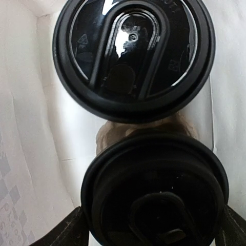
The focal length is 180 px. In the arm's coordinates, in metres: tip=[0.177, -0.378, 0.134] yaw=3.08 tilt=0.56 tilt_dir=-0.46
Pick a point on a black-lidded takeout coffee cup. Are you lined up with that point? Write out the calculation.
Black-lidded takeout coffee cup: at (154, 189)
Where the gripper would land: (152, 216)
Gap right in the image ≈ 0.007 m
Gap up in the image ≈ 0.028 m
Image right, in the arm's axes = (cos(yaw), sin(yaw)) = (cos(3.08), sin(3.08)) = (-0.998, 0.062)
Image up, in the arm's axes = (-sin(yaw), cos(yaw)) = (-0.062, -0.998)
Move = gap right · image right + gap up · image up = 0.007 · (-0.998, 0.062) + 0.028 · (-0.062, -0.998) = (-0.009, -0.028) m
Goal = tip + move = (0.177, -0.378) + (-0.009, -0.028) = (0.168, -0.406) m
Distance to move = √((-0.009)² + (-0.028)²) = 0.029 m
Lined up (within 0.02 m)? 0.029 ≥ 0.02, so no
